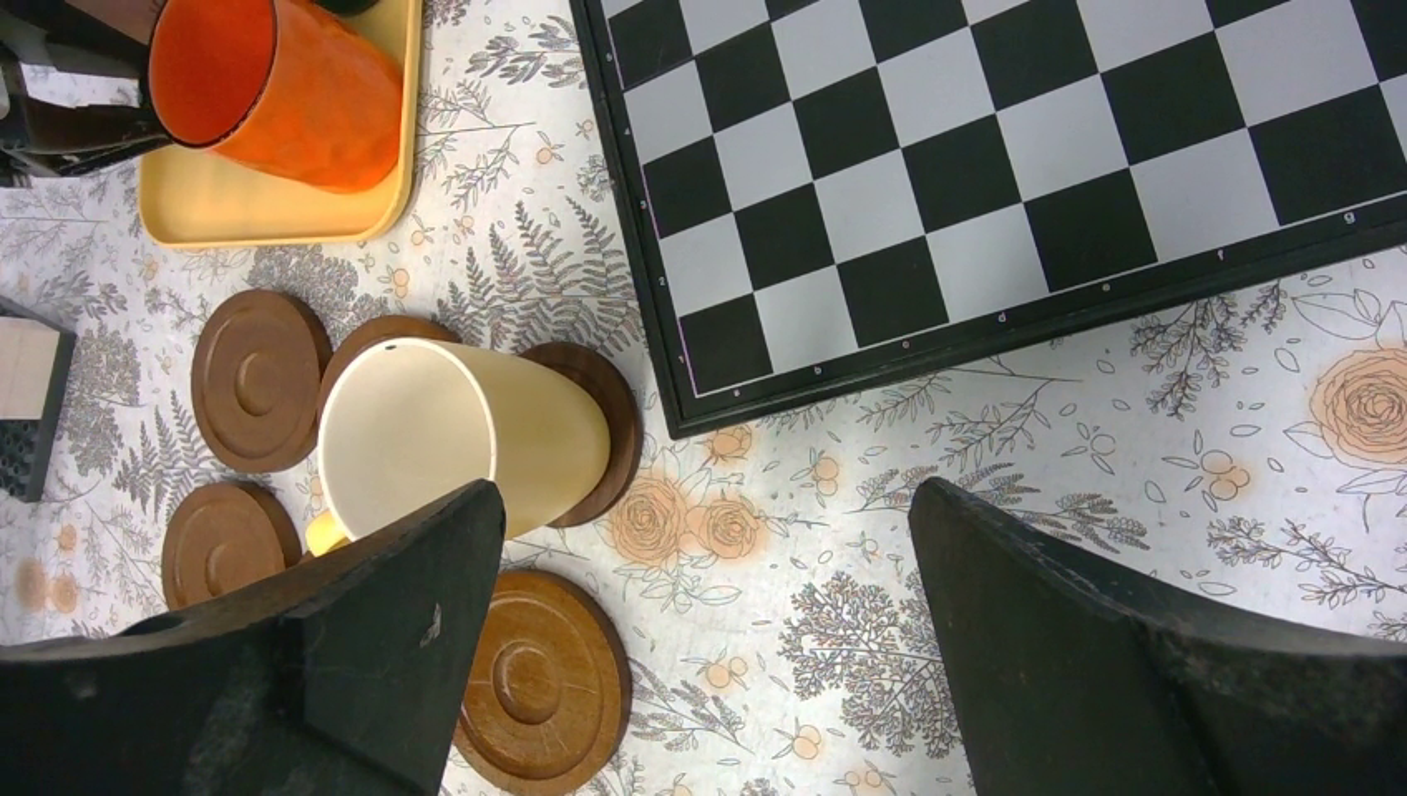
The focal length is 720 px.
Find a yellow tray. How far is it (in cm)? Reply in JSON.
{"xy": [213, 203], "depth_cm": 44.6}
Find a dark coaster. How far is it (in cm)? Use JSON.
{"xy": [261, 349], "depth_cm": 42.1}
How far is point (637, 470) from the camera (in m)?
0.34
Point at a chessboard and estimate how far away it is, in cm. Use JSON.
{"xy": [934, 181], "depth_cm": 27.2}
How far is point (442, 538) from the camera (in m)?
0.12
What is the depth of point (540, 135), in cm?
36.1
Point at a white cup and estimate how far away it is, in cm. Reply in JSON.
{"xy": [447, 415], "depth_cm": 30.2}
